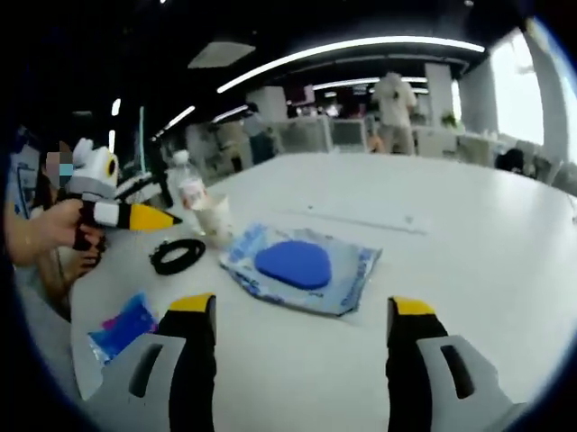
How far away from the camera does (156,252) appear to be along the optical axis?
29.7 cm

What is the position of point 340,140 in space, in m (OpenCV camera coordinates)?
(0.457, -0.792, 1.899)

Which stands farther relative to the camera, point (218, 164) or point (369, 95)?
point (218, 164)

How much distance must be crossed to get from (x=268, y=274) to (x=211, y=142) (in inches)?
216.07

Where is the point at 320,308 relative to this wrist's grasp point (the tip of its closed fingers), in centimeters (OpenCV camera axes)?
(1.2, 3.8, 4.7)

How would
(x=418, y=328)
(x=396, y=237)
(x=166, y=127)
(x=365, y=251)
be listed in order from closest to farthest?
(x=418, y=328), (x=365, y=251), (x=396, y=237), (x=166, y=127)

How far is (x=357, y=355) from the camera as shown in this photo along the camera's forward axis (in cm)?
12.8

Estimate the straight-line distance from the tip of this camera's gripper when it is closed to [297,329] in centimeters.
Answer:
6.9

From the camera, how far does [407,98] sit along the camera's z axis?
1725mm

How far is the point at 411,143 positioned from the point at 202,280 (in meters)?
2.601

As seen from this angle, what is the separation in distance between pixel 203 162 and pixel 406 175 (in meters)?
5.268

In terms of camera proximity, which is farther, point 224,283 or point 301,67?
point 301,67

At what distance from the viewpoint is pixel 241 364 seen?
0.132 m

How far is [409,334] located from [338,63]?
5.989m

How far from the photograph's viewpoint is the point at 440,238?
0.234 m

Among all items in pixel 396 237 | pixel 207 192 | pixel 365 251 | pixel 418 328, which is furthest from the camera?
pixel 207 192

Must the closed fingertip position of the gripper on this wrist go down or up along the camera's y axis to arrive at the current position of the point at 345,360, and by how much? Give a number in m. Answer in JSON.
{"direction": "down", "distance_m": 0.071}

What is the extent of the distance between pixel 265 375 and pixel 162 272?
9.74 inches

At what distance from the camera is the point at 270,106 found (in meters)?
4.836

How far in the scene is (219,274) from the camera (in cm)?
25.2

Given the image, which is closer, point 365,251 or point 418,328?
point 418,328

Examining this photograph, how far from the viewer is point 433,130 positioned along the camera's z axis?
2.033 meters

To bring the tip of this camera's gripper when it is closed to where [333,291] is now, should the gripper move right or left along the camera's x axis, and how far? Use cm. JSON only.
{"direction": "right", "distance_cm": 2.7}

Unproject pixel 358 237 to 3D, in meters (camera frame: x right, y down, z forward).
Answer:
(0.094, 0.034, 0.284)

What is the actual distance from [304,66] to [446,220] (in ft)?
18.692

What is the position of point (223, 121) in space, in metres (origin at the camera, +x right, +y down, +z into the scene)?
(-2.121, -2.663, 4.712)

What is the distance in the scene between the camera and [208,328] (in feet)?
0.242
